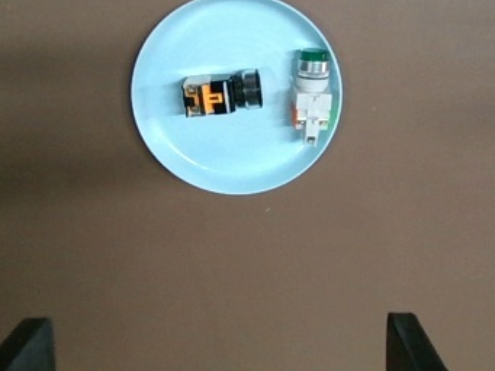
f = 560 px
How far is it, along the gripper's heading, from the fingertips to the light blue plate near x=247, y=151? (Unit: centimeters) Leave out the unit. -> 36.3
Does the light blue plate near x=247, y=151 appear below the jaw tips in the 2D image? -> no
